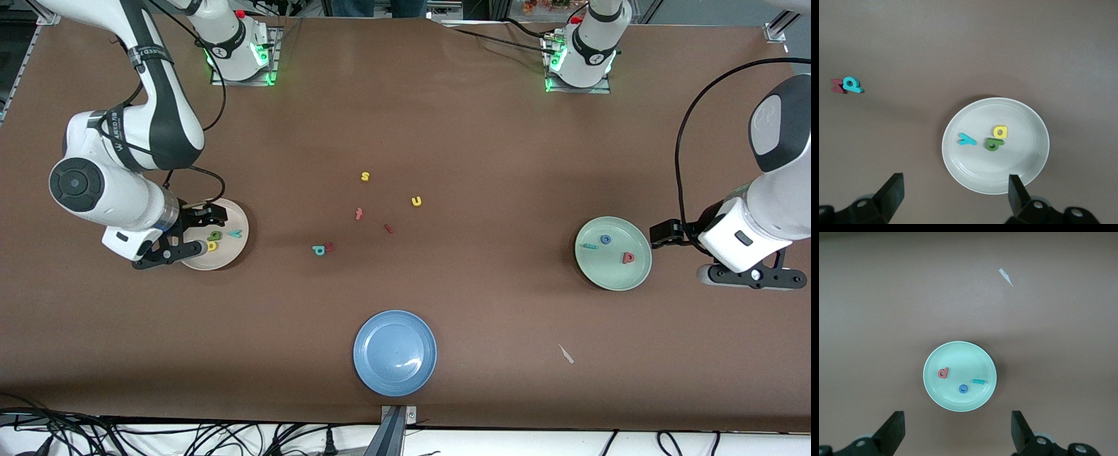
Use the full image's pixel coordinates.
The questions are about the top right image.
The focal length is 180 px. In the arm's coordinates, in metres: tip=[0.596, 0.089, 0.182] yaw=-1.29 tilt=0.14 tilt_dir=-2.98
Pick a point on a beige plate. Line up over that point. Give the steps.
Beige plate: at (1029, 163)
Spot straight below the gripper: (964, 120)
Error right in the image ≈ 0.128 m
Error up in the image ≈ -0.091 m
Image right, in the arm's axes = (cos(yaw), sin(yaw)) = (cos(-1.29), sin(-1.29)) = (0.277, -0.961)
Image up, in the arm's axes = (-sin(yaw), cos(yaw)) = (0.961, 0.277)
Move = error right * image right + error up * image up = 0.128 * (0.277, -0.961) + (-0.091) * (0.961, 0.277) = (-0.052, -0.148) m
Goal = tip + move = (0.596, 0.089) + (-0.052, -0.148) = (0.544, -0.059) m
Length of the move = sqrt((-0.052)^2 + (-0.148)^2) = 0.157 m
Already lined up (within 0.02 m)? 0.157 >= 0.02, so no
